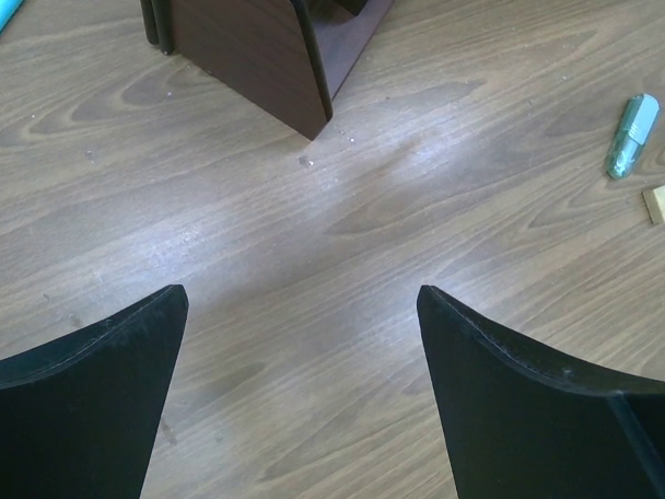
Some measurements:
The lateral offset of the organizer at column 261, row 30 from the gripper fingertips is 0.9 inches to the left.
